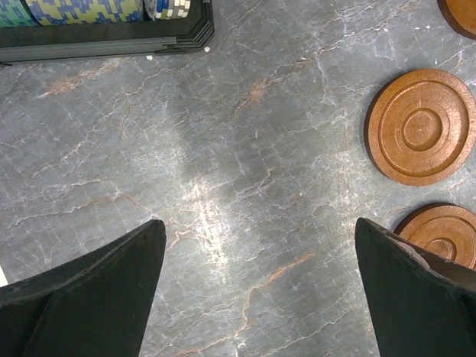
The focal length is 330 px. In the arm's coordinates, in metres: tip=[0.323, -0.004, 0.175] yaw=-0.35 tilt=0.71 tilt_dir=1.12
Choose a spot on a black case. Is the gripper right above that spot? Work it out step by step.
Black case: at (4, 46)
Where the gripper would land: (244, 172)
Error right in the picture ≈ -0.163 m
Error up in the picture ≈ 0.098 m
Picture right, in the arm's axes = (cos(yaw), sin(yaw)) = (cos(-0.35), sin(-0.35)) = (0.939, -0.343)
Picture up, in the arm's axes = (-sin(yaw), cos(yaw)) = (0.343, 0.939)
Move = error right * picture right + error up * picture up = -0.163 * (0.939, -0.343) + 0.098 * (0.343, 0.939) = (-0.119, 0.148) m
New position = tip + move = (0.323, -0.004) + (-0.119, 0.148) = (0.204, 0.144) m
Distance to move = sqrt((-0.119)^2 + 0.148^2) = 0.190 m
Lined up (within 0.02 m)? 0.190 >= 0.02, so no
